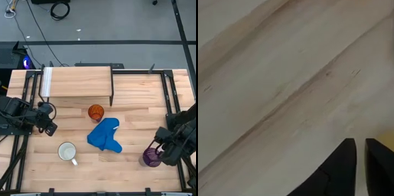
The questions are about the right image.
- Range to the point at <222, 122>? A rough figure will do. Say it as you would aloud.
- Twenty-six centimetres
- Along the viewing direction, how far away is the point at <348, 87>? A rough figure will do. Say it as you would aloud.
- Twenty-nine centimetres
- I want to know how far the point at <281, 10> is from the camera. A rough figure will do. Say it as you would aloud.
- Twenty-eight centimetres
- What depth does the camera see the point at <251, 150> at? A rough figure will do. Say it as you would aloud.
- Twenty-seven centimetres
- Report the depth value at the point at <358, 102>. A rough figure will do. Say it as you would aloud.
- Twenty-nine centimetres
